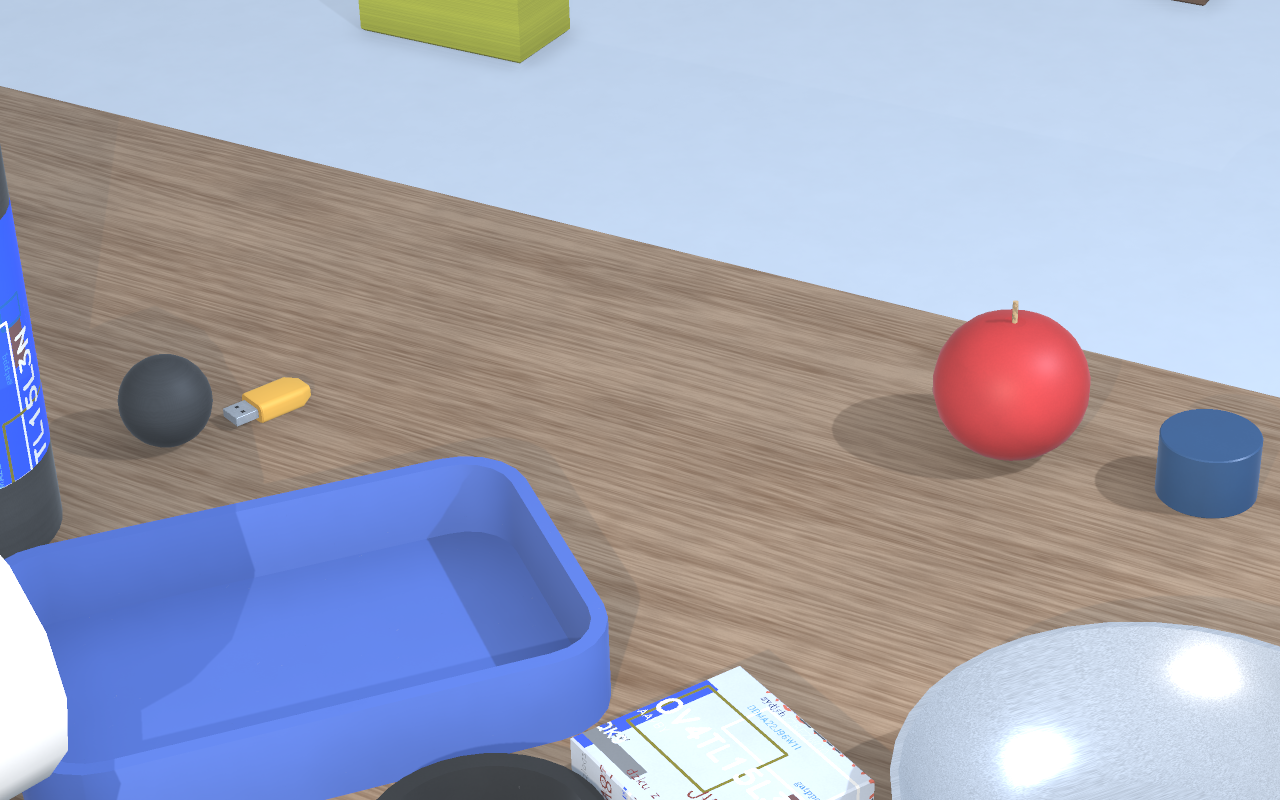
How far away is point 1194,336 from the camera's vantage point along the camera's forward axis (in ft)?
9.526

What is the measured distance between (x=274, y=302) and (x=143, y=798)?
0.413m

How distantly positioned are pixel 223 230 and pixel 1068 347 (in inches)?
18.88

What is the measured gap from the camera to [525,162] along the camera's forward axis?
332.7 centimetres

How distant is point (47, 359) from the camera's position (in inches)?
50.23

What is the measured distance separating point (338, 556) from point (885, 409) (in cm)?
26.9

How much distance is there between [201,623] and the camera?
1.079m

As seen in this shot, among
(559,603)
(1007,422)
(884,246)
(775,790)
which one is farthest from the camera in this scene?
(884,246)

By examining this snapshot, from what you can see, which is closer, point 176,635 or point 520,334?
point 176,635

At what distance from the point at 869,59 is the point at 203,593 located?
8.473 feet

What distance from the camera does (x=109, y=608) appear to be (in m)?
1.088

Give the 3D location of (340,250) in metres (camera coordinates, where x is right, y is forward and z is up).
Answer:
(-0.156, 1.365, 0.078)

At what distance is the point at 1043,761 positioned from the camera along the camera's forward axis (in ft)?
3.188

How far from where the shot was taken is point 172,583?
1.093m

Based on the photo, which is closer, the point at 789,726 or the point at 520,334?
the point at 789,726

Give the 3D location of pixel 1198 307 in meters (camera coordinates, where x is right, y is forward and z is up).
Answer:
(0.632, 2.959, 0.105)

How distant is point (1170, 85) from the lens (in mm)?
3473
